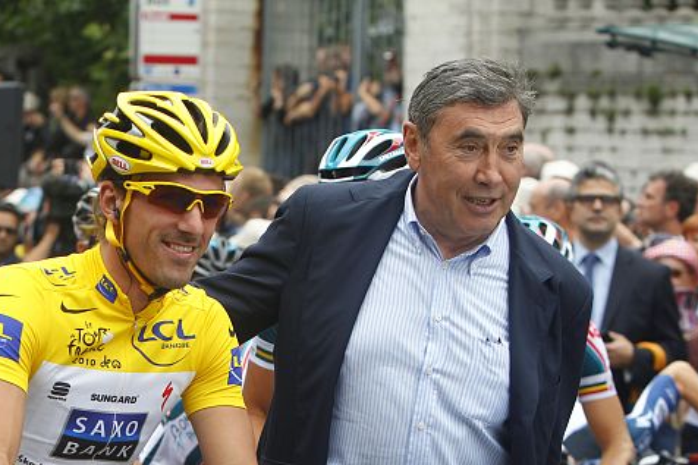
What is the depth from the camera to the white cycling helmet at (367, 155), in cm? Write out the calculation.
Edges: (317, 168), (406, 159)
Real size across the line of sight ≈ 30.7 cm
Size in pixels = √((406 - 317)² + (168 - 159)²) = 89 px
Focal length ≈ 3830 px
Distance from the camera = focal length × real size / size in pixels = 3830 × 30.7 / 89 = 1321.1 cm
